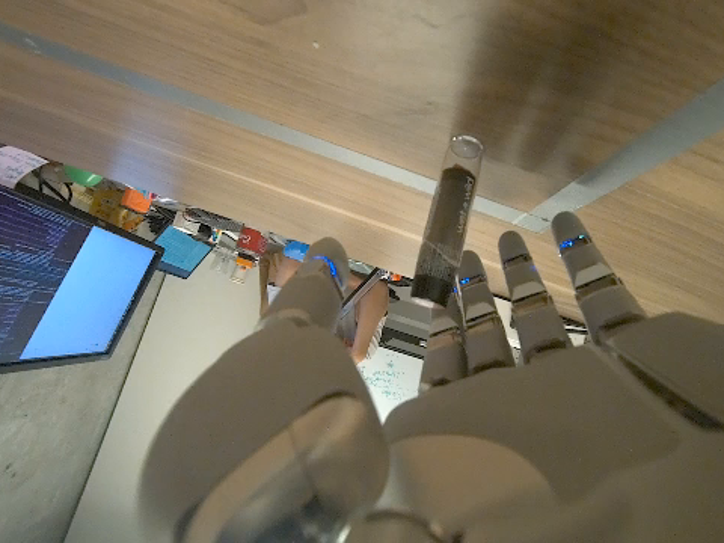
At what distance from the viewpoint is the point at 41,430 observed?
5.344 ft

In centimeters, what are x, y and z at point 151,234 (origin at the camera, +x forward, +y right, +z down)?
(182.8, -102.8, -16.3)

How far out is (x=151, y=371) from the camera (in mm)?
2101

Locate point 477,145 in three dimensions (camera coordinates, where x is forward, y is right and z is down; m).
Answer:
(0.158, 0.056, -0.056)

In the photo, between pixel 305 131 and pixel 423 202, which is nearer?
pixel 305 131

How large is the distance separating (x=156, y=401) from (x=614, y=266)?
7.871 feet

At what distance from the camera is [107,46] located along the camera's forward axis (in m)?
0.20

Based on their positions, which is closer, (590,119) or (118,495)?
(590,119)

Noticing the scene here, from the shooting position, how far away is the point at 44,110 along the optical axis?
0.32 m

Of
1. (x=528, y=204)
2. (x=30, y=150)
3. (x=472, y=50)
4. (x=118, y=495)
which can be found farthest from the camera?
(x=118, y=495)

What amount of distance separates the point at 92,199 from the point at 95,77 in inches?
45.97

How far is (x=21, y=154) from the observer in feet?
2.22

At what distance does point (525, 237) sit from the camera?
232 millimetres

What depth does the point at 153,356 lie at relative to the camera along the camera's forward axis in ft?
6.94

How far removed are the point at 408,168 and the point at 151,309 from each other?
92.45 inches

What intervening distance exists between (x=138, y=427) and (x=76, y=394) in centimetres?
40.5

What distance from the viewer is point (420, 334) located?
6.814 ft

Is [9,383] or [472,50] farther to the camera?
[9,383]

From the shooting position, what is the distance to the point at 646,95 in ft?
0.34

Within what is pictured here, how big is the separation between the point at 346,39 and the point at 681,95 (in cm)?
11.8

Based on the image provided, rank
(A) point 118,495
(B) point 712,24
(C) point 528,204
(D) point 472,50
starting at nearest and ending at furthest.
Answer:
(B) point 712,24, (D) point 472,50, (C) point 528,204, (A) point 118,495

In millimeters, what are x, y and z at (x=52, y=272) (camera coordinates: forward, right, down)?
(869, -701, 5)

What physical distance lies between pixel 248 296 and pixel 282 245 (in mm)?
1381
